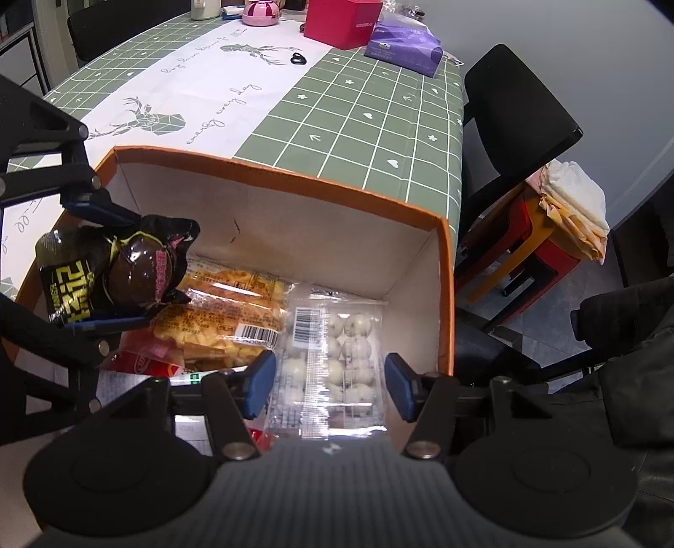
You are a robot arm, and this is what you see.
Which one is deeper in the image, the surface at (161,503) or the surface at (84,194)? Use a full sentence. In this photo, of the surface at (84,194) and the surface at (161,503), the more distant one is the surface at (84,194).
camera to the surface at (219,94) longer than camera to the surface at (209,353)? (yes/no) yes
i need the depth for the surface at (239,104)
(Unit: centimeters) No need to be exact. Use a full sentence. The camera sees the surface at (239,104) at a depth of 36 centimeters.
